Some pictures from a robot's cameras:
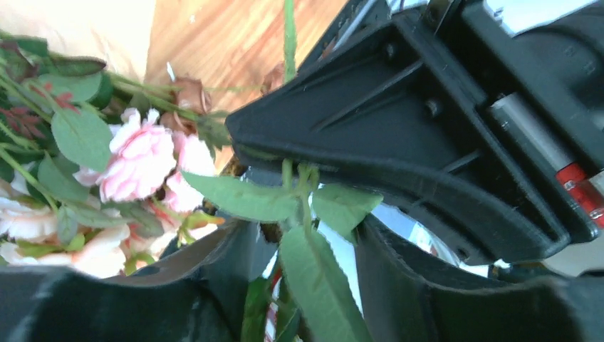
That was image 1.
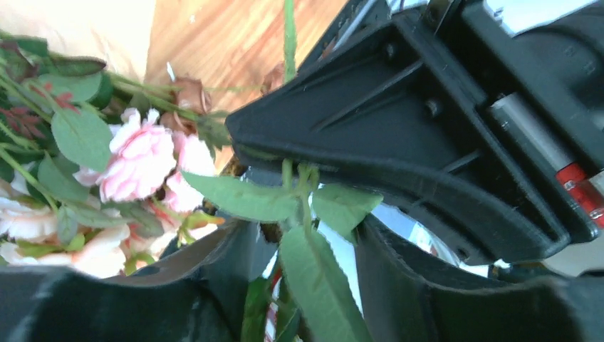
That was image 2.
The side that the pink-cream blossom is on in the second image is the left.
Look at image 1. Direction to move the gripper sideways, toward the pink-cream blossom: left.
